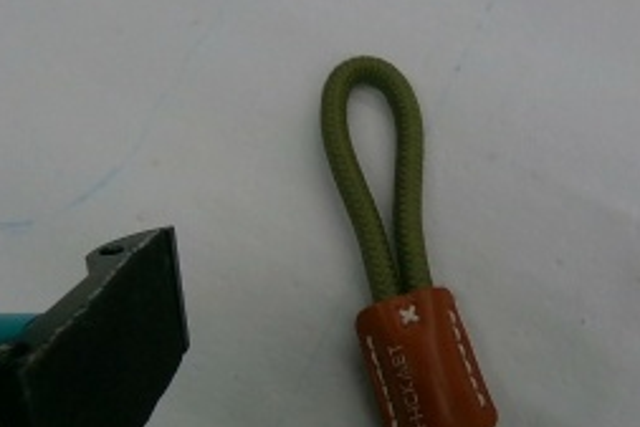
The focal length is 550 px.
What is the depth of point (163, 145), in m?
0.150
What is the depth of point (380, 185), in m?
0.143
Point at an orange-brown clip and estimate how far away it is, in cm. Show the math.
Pixel: (433, 400)
Edges: (380, 403), (478, 370)
Span in the image = sqrt((478 - 380)**2 + (403 - 370)**2) = 103 px
True span ~ 2.2 cm
Distance = focal length * true span / span in the image = 550 * 2.2 / 103 = 11.7 cm
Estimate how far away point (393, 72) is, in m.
0.146
